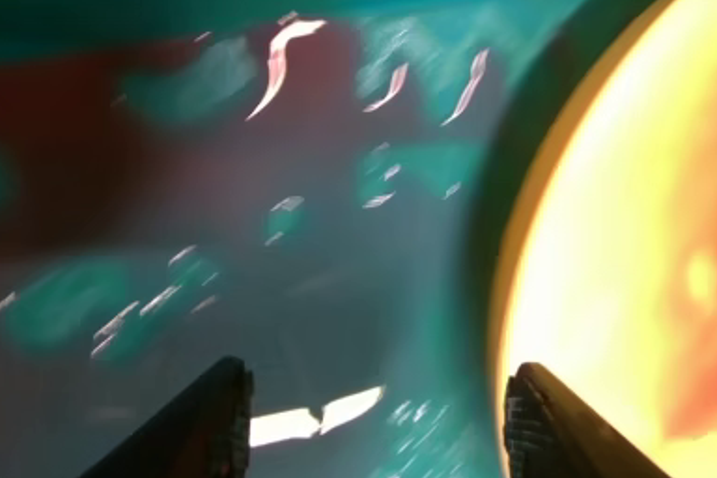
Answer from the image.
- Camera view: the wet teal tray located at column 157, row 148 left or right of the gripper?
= left
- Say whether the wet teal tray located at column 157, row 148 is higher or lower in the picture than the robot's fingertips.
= higher
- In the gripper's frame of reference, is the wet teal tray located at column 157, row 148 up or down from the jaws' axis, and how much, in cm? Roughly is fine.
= up: 3
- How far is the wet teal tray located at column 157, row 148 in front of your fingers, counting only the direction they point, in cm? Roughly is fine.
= 3
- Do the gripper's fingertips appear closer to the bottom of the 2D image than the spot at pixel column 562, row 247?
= yes
